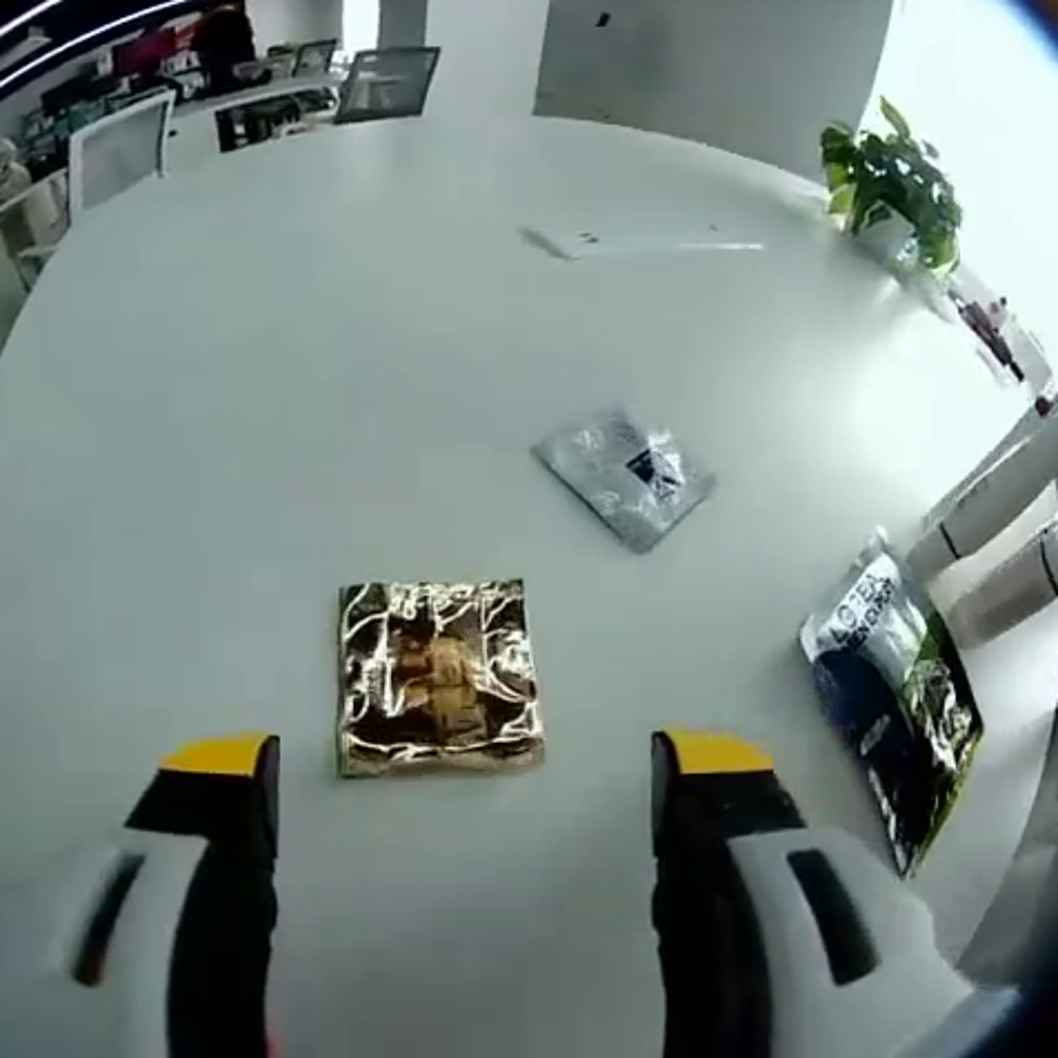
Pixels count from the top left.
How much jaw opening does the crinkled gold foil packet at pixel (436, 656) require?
Approx. 6 cm.

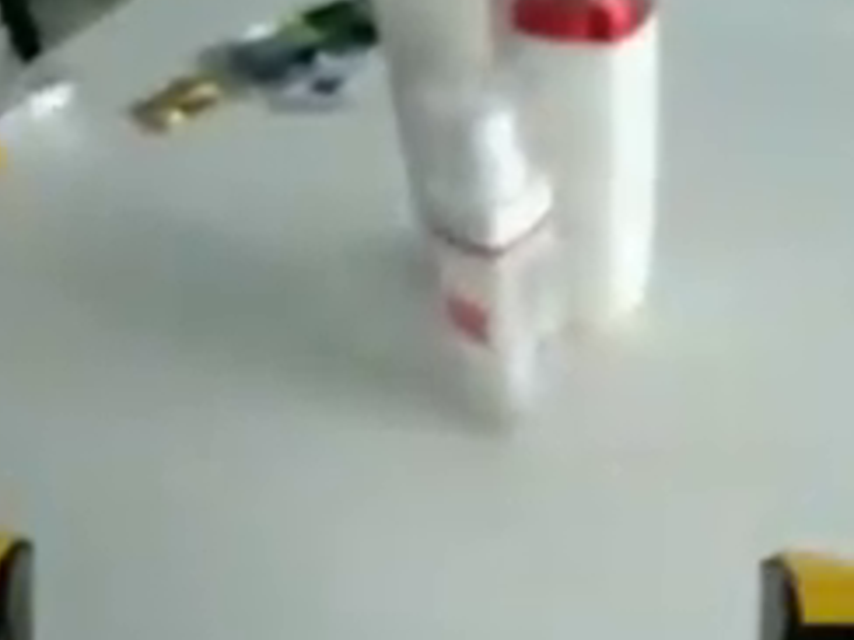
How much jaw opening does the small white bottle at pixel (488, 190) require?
Approx. 3 cm.

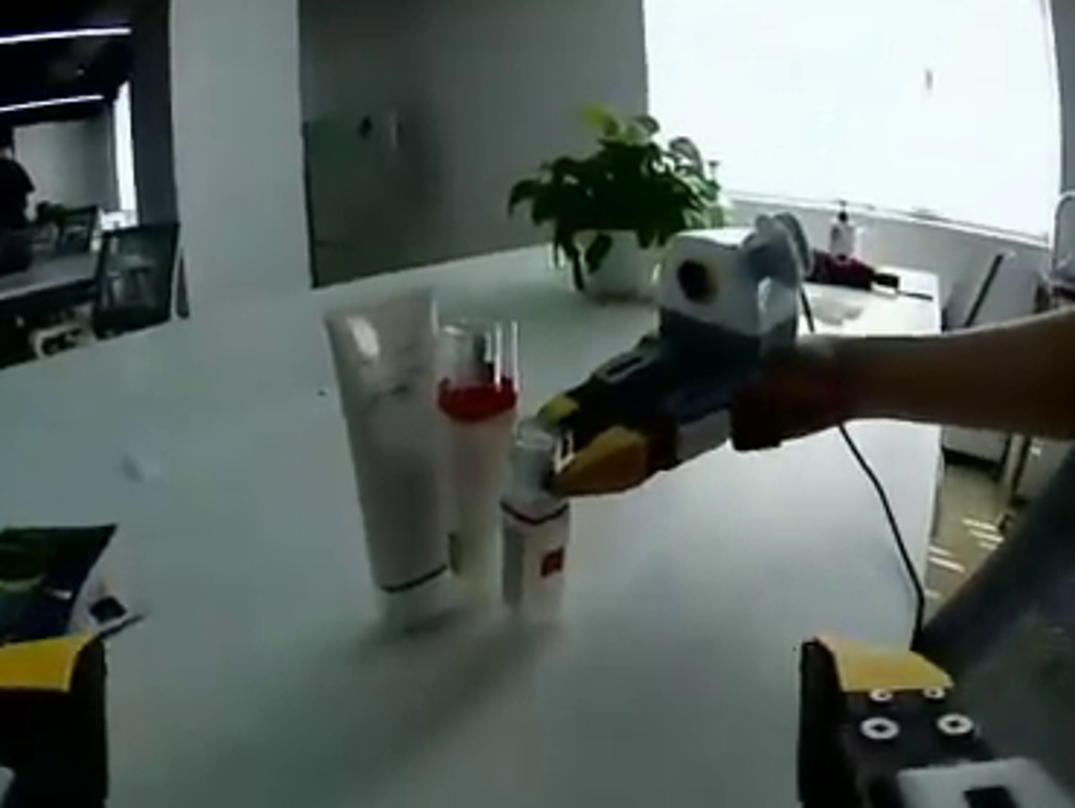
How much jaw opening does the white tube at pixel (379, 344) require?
Approx. 4 cm.

